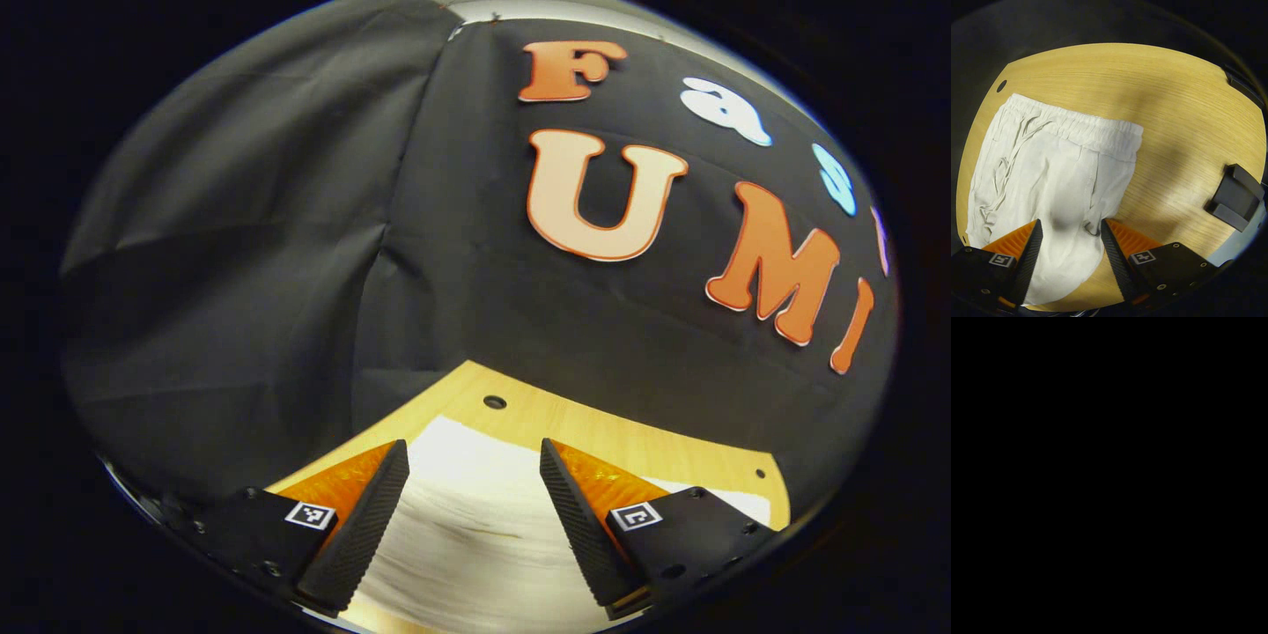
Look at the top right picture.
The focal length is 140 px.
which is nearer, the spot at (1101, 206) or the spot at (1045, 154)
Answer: The spot at (1101, 206).
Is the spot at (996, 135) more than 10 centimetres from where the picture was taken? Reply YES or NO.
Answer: YES.
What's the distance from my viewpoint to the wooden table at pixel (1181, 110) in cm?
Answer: 13.8 centimetres.
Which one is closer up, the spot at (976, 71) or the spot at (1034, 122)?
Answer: The spot at (1034, 122).
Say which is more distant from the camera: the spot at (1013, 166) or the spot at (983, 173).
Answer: The spot at (983, 173).
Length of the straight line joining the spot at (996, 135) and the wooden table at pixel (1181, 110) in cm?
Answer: 34.1 centimetres.
